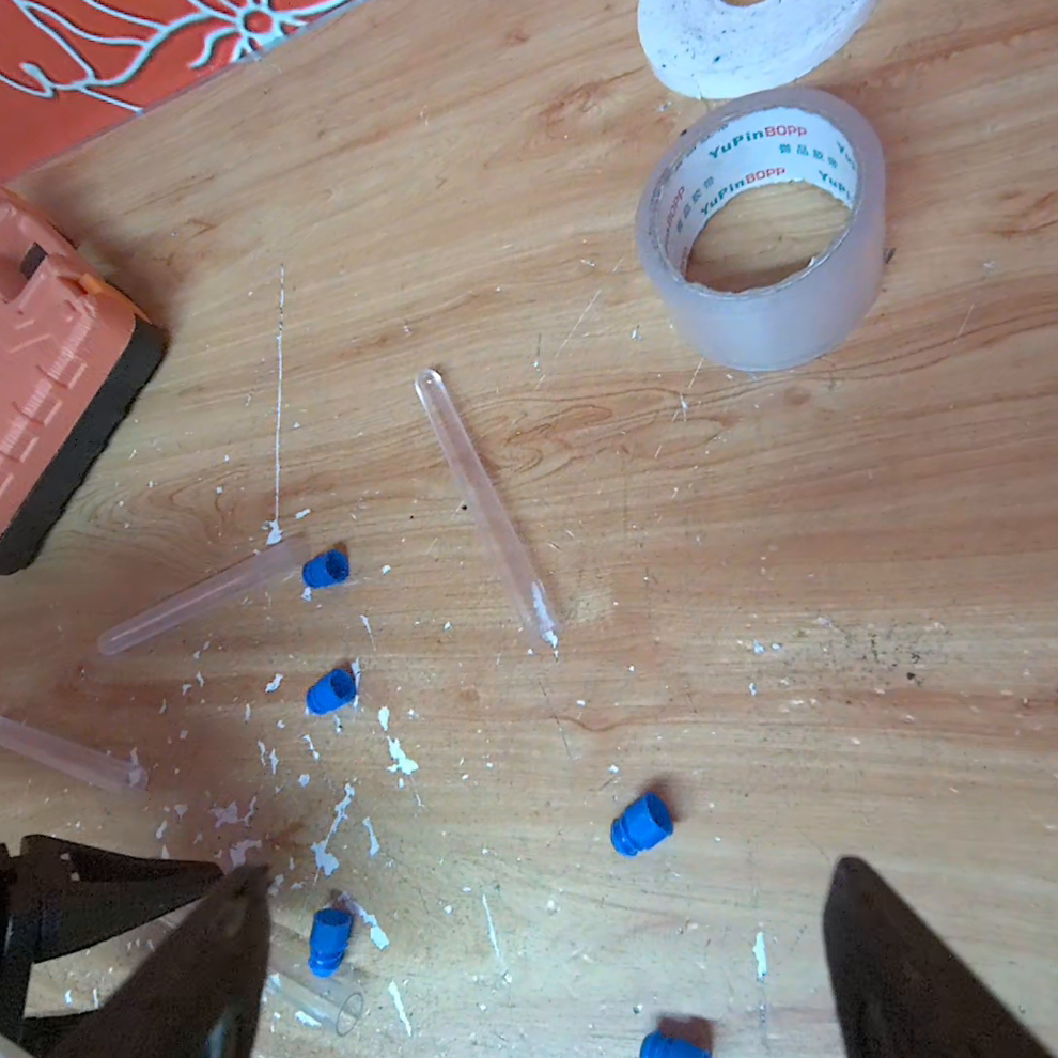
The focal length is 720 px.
[request] If the photo were rotated 90 degrees counterclockwise, would the test tube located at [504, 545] appear below or above the white tape roll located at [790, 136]? Return JSON.
[reply] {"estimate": "below"}
[request] Nudge the test tube a little rightward in the picture: are the white tape roll and the test tube then further apart or closer together? Return JSON.
[reply] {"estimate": "closer together"}
